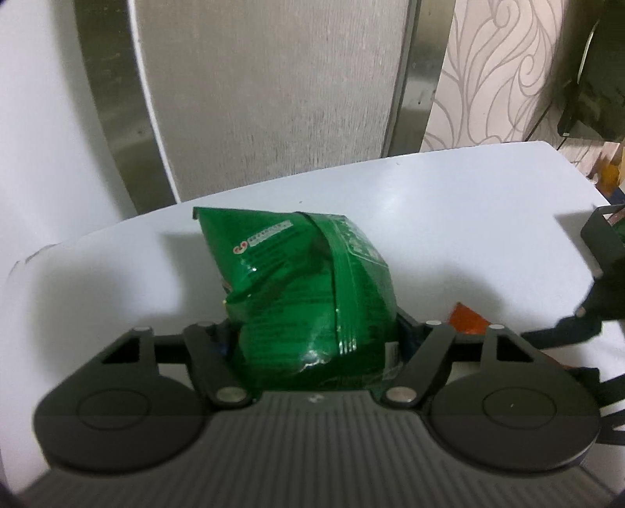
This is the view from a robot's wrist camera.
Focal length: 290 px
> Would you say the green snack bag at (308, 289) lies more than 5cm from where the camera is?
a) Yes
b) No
a) Yes
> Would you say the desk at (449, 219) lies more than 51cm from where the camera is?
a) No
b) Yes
a) No
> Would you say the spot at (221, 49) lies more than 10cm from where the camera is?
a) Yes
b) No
a) Yes
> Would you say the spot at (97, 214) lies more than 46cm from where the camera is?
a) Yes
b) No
b) No
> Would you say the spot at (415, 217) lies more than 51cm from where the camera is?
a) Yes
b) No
b) No
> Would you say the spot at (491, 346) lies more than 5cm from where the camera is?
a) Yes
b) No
a) Yes
